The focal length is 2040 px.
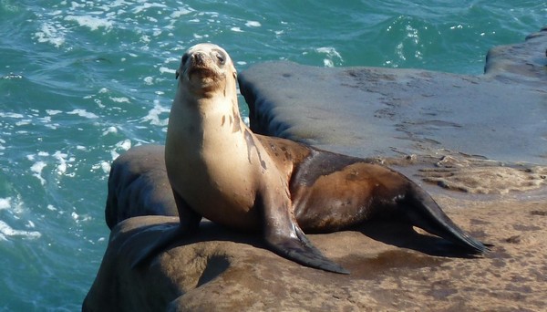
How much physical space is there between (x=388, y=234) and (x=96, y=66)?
53.2 feet

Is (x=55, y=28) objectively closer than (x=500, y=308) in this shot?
No

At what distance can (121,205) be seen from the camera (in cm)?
1363

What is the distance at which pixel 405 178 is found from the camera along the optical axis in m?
9.62

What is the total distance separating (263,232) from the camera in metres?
8.56

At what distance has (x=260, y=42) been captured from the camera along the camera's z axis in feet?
89.8

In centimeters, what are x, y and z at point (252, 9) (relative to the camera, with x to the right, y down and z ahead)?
(-31, -214, 2978)

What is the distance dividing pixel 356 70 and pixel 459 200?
7.11 m

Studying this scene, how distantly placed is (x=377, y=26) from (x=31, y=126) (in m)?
8.45

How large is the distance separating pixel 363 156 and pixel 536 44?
28.4ft

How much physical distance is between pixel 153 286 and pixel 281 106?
6.36 metres

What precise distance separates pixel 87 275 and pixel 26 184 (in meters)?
2.94

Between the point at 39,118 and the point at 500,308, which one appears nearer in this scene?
the point at 500,308

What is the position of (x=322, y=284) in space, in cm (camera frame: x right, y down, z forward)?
(19, 49, 781)

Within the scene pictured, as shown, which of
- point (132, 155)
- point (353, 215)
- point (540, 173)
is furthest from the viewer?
point (132, 155)

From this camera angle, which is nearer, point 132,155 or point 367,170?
point 367,170

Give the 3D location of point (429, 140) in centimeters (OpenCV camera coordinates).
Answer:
(104, -10, 1362)

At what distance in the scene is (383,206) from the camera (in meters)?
9.48

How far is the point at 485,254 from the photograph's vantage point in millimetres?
8742

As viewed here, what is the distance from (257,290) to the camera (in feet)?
25.0

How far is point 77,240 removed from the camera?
1744 cm

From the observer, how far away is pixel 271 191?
8.74 metres

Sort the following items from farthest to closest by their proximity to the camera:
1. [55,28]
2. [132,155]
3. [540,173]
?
[55,28], [132,155], [540,173]
